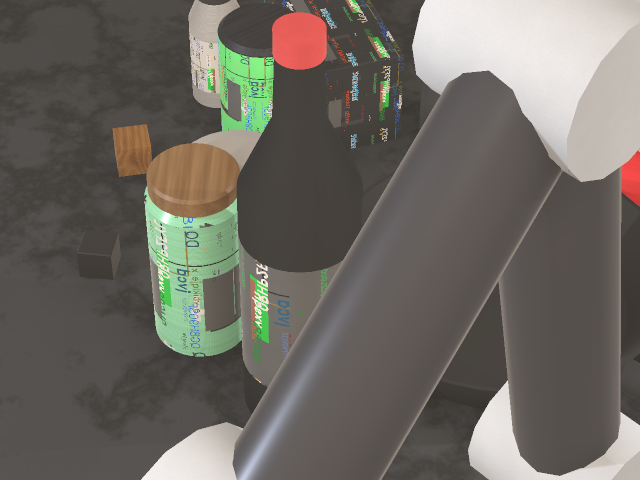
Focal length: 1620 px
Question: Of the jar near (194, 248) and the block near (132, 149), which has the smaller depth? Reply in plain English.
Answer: Of the jar near (194, 248) and the block near (132, 149), the shallower in depth is the jar.

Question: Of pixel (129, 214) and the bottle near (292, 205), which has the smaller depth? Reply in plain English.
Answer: Of pixel (129, 214) and the bottle near (292, 205), the shallower in depth is the bottle near (292, 205).

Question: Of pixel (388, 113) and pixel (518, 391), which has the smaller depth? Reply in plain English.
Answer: Of pixel (388, 113) and pixel (518, 391), the shallower in depth is pixel (518, 391).

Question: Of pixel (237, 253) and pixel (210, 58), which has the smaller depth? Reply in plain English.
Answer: Of pixel (237, 253) and pixel (210, 58), the shallower in depth is pixel (237, 253).

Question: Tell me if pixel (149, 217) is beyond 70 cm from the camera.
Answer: yep

